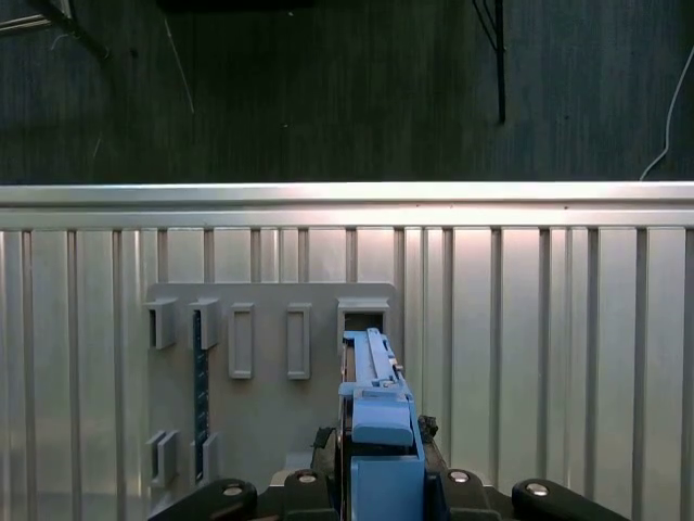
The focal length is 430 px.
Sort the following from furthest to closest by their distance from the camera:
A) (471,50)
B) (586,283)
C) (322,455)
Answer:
(471,50) → (586,283) → (322,455)

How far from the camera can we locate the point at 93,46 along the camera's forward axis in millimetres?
1133

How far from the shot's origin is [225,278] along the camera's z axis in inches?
14.07

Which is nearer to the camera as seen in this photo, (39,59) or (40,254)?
(40,254)

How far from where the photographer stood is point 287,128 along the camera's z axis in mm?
1175

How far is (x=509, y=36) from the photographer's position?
1.169 metres

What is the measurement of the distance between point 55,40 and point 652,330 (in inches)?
59.88

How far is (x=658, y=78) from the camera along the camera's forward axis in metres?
1.171

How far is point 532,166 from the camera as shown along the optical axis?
46.04 inches

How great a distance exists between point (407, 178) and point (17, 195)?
94.2cm

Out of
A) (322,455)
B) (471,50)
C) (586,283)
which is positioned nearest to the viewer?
(322,455)

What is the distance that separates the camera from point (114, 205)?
0.360 m

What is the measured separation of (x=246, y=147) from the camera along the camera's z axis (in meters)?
1.178

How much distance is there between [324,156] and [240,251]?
0.864 metres

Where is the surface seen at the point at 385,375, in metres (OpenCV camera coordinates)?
(0.015, 0.044, 0.171)

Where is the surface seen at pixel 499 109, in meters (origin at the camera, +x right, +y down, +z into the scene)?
(0.416, -0.427, 1.165)

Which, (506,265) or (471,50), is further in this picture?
(471,50)

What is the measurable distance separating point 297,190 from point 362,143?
0.864 m

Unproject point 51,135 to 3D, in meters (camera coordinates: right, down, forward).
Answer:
(-0.835, -0.368, 1.198)

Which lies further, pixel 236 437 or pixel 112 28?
pixel 112 28

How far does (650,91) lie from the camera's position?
1.171 m

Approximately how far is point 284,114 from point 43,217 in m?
0.900

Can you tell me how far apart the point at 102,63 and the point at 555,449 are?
1.395 metres
